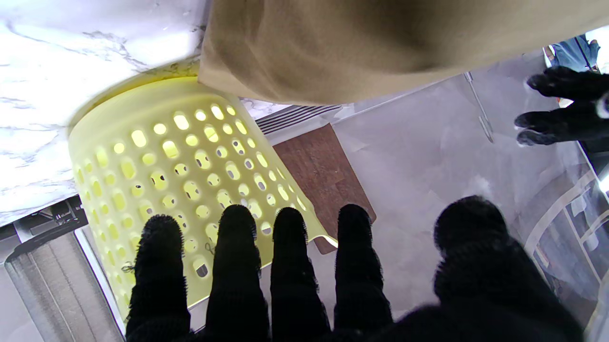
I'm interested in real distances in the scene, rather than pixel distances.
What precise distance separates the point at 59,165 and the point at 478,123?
3.143 feet

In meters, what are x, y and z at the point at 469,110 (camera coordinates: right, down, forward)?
(0.518, -0.192, 0.773)

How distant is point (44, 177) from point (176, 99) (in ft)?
0.634

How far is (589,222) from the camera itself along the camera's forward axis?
87.7cm

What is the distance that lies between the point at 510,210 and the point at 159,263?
0.979 meters

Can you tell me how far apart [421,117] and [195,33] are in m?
0.679

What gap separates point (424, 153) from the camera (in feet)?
2.305

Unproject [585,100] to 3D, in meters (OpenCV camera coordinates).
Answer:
(0.327, -0.084, 0.287)

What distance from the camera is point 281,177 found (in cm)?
22.7

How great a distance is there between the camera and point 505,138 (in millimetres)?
811

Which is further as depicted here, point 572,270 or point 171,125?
point 572,270

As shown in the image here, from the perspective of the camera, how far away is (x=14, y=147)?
7.79 inches

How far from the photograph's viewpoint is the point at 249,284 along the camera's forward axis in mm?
86

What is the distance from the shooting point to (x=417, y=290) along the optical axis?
0.630m

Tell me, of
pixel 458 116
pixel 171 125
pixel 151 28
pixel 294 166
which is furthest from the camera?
pixel 458 116

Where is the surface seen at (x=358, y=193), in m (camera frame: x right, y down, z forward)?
(0.138, 0.042, 0.584)

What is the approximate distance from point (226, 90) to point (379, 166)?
50.0 cm

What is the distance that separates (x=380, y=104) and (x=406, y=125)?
99mm

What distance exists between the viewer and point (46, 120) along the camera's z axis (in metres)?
0.189

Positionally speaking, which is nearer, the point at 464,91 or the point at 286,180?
the point at 286,180

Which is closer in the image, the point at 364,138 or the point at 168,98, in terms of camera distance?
the point at 168,98

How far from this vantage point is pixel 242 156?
0.217 metres

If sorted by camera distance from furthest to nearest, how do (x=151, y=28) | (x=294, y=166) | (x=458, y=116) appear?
1. (x=458, y=116)
2. (x=294, y=166)
3. (x=151, y=28)
